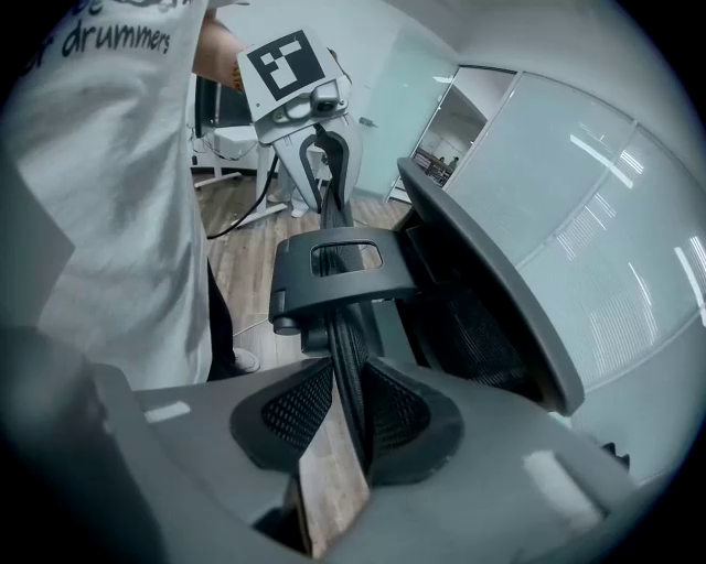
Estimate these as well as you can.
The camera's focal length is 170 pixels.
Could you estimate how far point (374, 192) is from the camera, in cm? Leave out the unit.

283.2

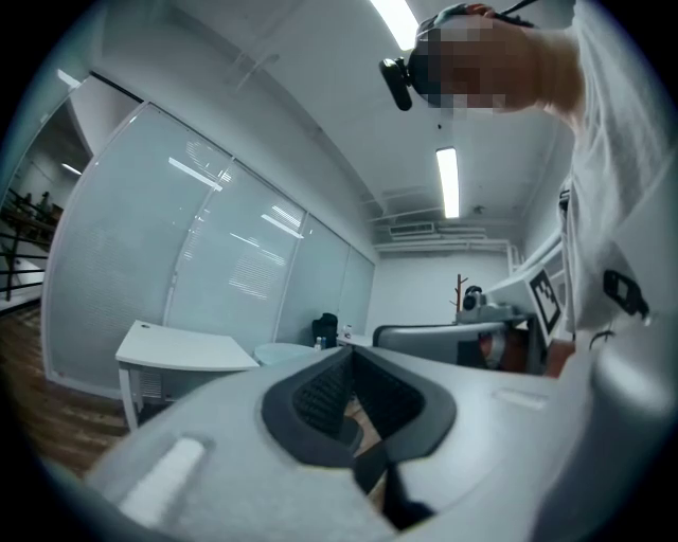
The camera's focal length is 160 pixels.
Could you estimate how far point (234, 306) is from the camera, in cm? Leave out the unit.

148.5

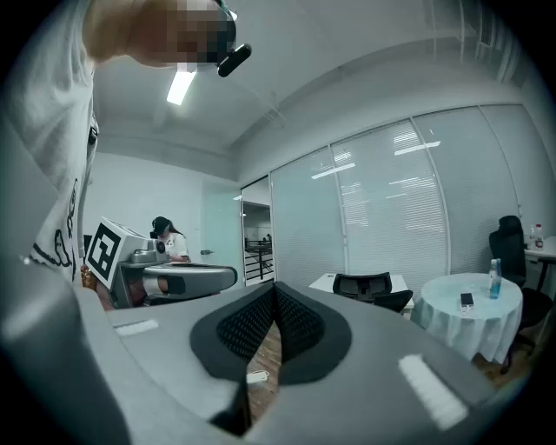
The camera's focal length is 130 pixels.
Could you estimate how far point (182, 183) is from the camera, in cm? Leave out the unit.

222.7

